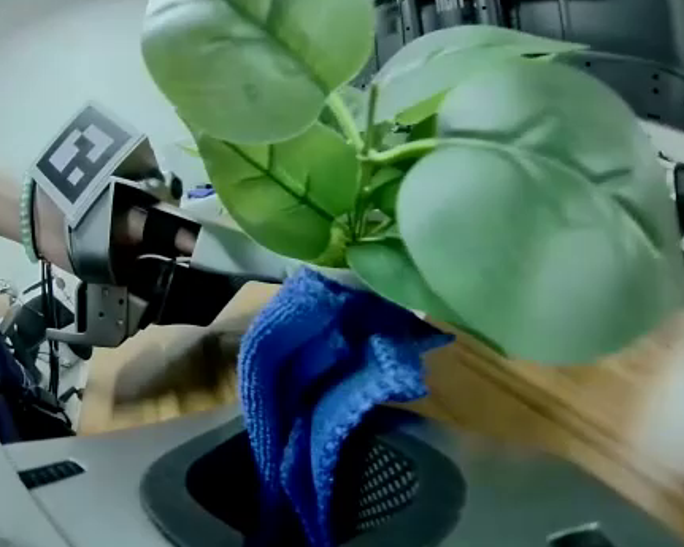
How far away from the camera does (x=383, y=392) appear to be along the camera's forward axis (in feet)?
0.230

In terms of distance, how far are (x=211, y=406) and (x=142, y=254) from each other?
0.113 m

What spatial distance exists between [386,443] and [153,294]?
0.543 ft

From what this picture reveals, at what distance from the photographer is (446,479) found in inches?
1.92

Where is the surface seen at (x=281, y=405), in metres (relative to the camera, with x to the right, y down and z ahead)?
(-0.020, 0.045, 0.074)

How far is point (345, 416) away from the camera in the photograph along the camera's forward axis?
7.0cm

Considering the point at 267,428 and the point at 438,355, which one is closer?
the point at 267,428

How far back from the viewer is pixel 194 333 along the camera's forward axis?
20.2 centimetres

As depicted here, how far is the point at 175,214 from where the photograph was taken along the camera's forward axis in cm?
12.3

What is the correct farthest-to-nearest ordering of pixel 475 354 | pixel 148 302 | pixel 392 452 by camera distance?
pixel 475 354 → pixel 148 302 → pixel 392 452

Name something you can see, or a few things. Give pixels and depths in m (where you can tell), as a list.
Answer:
- blue cloth [315,384]: 0.079 m
- leaves [508,219]

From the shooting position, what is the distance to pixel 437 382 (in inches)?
5.90

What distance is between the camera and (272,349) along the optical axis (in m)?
0.070

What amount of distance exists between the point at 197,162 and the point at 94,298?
38.95 inches

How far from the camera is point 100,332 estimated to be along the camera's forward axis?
10.7 cm

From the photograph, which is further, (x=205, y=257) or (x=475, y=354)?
(x=475, y=354)

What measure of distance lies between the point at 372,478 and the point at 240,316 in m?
0.193

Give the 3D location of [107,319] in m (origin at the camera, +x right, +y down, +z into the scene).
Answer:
(-0.146, 0.028, 0.108)
